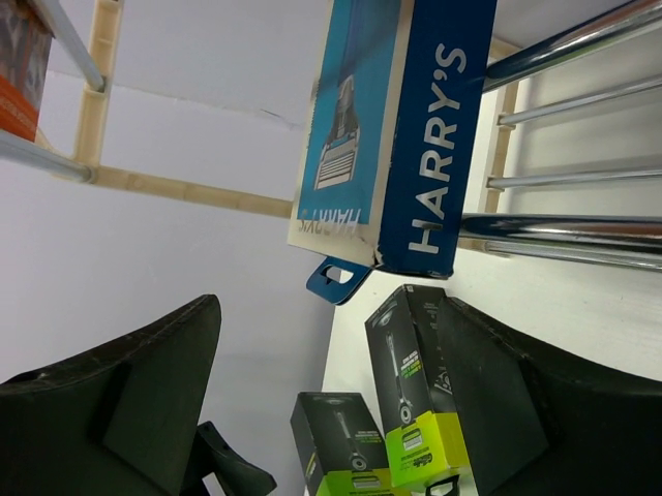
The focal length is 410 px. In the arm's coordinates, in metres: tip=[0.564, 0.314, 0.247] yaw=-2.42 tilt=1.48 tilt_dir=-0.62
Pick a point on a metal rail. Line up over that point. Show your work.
Metal rail: at (635, 18)
Spot straight below the gripper: right of the picture
Error right in the picture ≈ 0.100 m, ignoring height (the point only appears left of the landing spot because of the viewpoint)
Error up in the picture ≈ 0.050 m
Picture right, in the arm's axes = (cos(yaw), sin(yaw)) = (cos(-2.42), sin(-2.42)) = (-0.751, -0.661)
Picture up, in the arm's axes = (-sin(yaw), cos(yaw)) = (0.661, -0.751)
Move = error right × picture right + error up × picture up = 0.100 × (-0.751, -0.661) + 0.050 × (0.661, -0.751) = (-0.042, -0.104) m
Target = tip + move = (0.564, 0.314) + (-0.042, -0.104) = (0.522, 0.210) m
Distance to move = √((-0.042)² + (-0.104)²) = 0.112 m
Lined up before the move (within 0.02 m)? 0.112 ≥ 0.02, so no
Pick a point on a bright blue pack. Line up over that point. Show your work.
Bright blue pack: at (387, 159)
Spot straight below the gripper: right of the picture
Error right in the picture ≈ 0.033 m, ignoring height (the point only appears left of the landing spot because of the viewpoint)
Error up in the picture ≈ 0.043 m
Picture right, in the arm's axes = (cos(yaw), sin(yaw)) = (cos(-2.42), sin(-2.42)) = (-0.751, -0.661)
Picture up, in the arm's axes = (-sin(yaw), cos(yaw)) = (0.661, -0.751)
Move = error right × picture right + error up × picture up = 0.033 × (-0.751, -0.661) + 0.043 × (0.661, -0.751) = (0.004, -0.054) m
Target = tip + move = (0.564, 0.314) + (0.004, -0.054) = (0.568, 0.260) m
Distance to move = √(0.004² + (-0.054)²) = 0.054 m
Lined up before the move (within 0.02 m)? 0.054 ≥ 0.02, so no
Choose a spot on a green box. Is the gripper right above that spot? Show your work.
Green box: at (426, 450)
Spot straight below the gripper: right of the picture
Error right in the picture ≈ -0.213 m
Error up in the picture ≈ -0.053 m
Picture right, in the arm's axes = (cos(yaw), sin(yaw)) = (cos(-2.42), sin(-2.42)) = (-0.751, -0.661)
Picture up, in the arm's axes = (-sin(yaw), cos(yaw)) = (0.661, -0.751)
Move = error right × picture right + error up × picture up = -0.213 × (-0.751, -0.661) + (-0.053) × (0.661, -0.751) = (0.125, 0.181) m
Target = tip + move = (0.564, 0.314) + (0.125, 0.181) = (0.689, 0.495) m
Distance to move = √(0.125² + 0.181²) = 0.220 m
Lined up (within 0.02 m)? 0.220 ≥ 0.02, so no
